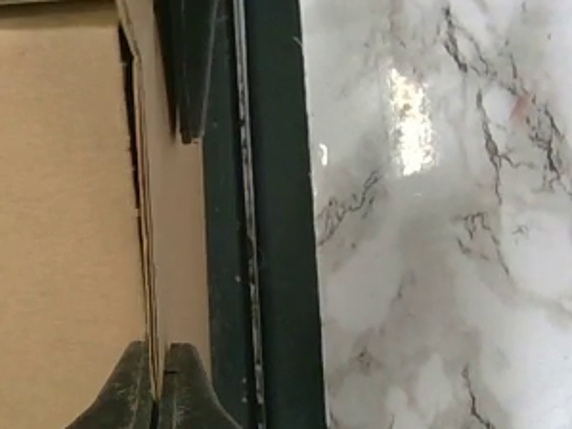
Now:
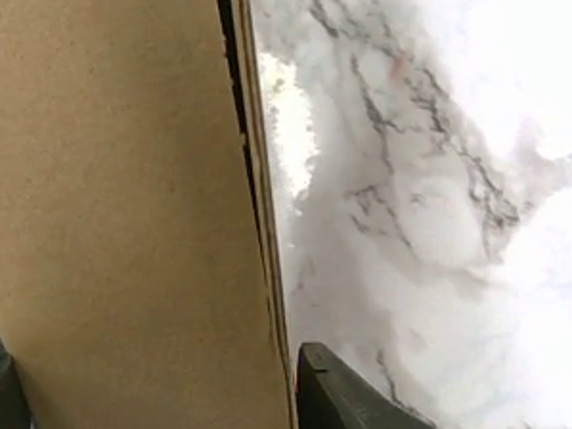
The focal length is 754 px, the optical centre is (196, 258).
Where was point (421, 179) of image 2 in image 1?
[528, 212]
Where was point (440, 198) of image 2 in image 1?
[544, 232]
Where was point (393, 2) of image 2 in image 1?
[523, 46]
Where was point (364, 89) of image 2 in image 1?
[485, 122]
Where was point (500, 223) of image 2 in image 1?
out of view
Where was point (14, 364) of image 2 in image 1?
on the gripper
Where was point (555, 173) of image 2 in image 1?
out of view
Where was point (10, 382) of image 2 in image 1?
on the gripper
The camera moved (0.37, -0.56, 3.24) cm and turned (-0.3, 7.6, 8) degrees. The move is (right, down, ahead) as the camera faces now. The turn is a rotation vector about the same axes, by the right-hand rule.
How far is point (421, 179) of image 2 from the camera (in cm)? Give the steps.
Match in image 1: (528, 212)
Lens distortion: small
Without the rotation = (528, 212) rotated by (0.3, -7.6, -8) degrees = (406, 173)
Disparity in x = 406 - 421 = -15 px
Pixels from centre = 406 - 196 = 210 px
Depth = (focal length · move right - pixels from centre · move ahead) / disparity = (754 · 0.37 - 210 · 3.24) / (-15) = (278.98 - 680.4) / (-15) = -401.42 / (-15) = 26.8 cm
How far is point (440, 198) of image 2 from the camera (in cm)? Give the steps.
Match in image 1: (544, 232)
Lens distortion: small
Without the rotation = (544, 232) rotated by (0.3, -7.6, -8) degrees = (423, 190)
Disparity in x = 423 - 440 = -17 px
Pixels from centre = 423 - 196 = 227 px
Depth = (focal length · move right - pixels from centre · move ahead) / disparity = (754 · 0.37 - 227 · 3.24) / (-17) = (278.98 - 735.48) / (-17) = -456.5 / (-17) = 26.9 cm
